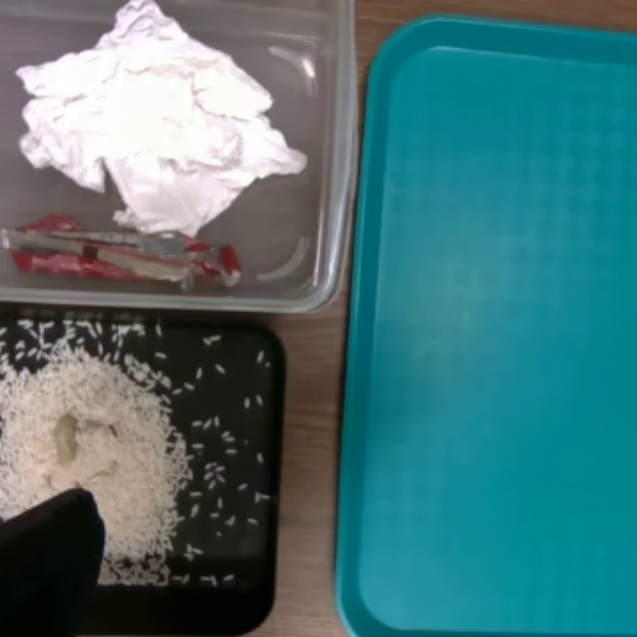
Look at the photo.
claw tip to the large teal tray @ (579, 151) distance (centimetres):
34.9
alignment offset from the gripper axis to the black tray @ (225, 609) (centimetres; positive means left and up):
[9.8, -25.6]
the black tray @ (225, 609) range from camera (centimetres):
36.7
